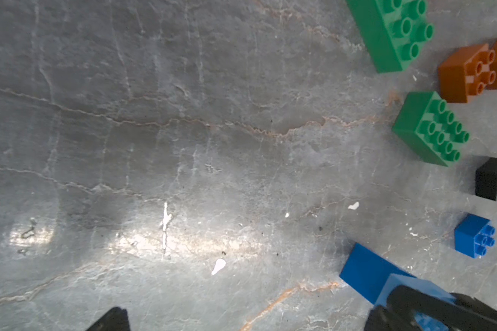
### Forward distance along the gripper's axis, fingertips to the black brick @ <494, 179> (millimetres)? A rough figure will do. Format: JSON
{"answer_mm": 169}

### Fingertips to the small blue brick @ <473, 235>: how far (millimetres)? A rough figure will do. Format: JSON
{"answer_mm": 302}

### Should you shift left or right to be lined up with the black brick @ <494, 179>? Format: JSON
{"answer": "right"}

